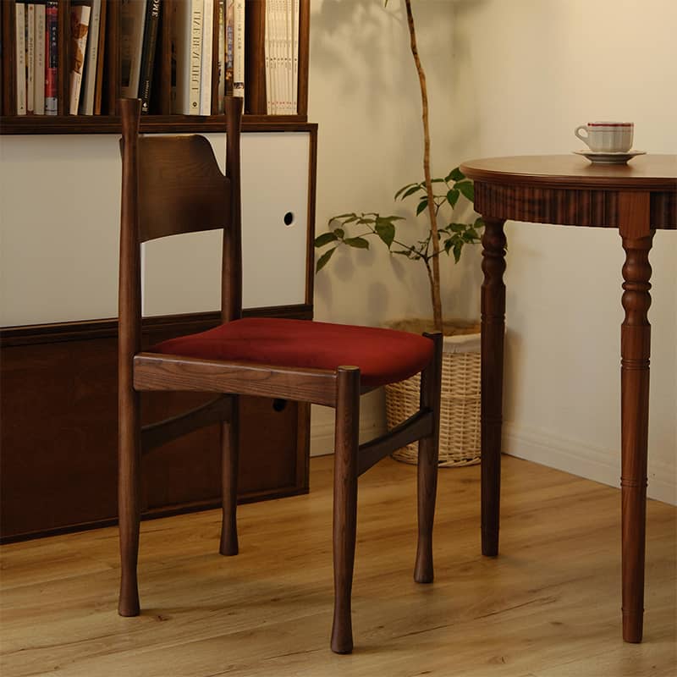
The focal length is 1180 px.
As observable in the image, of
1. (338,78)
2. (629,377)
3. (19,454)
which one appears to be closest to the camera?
(629,377)

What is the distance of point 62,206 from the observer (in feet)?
7.61

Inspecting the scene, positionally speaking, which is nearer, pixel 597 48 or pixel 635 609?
pixel 635 609

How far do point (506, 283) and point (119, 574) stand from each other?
1.36 meters

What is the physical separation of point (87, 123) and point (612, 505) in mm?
1411

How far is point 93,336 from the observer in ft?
7.86

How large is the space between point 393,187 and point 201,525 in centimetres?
109

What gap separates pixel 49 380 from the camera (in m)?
2.36

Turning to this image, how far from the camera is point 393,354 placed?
6.47 feet

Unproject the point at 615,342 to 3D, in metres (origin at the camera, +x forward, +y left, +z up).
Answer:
(2.79, -0.66, -0.01)

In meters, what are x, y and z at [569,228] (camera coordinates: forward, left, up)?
(2.90, -0.57, 0.27)

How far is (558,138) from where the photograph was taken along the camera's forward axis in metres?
2.88

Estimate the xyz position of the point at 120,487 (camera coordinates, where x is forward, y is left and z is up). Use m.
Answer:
(2.00, 0.37, -0.25)

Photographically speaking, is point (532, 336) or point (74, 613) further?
point (532, 336)

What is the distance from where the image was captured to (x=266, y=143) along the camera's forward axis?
101 inches

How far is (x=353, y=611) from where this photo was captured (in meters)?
2.06

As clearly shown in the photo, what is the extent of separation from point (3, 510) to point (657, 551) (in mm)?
1310

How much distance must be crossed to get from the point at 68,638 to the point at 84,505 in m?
0.55

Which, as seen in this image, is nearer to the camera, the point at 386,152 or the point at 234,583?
the point at 234,583

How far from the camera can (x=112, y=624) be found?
6.52 feet

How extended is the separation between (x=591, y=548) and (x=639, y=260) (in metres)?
0.78

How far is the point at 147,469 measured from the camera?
253 centimetres

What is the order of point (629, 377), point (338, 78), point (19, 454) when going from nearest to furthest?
1. point (629, 377)
2. point (19, 454)
3. point (338, 78)
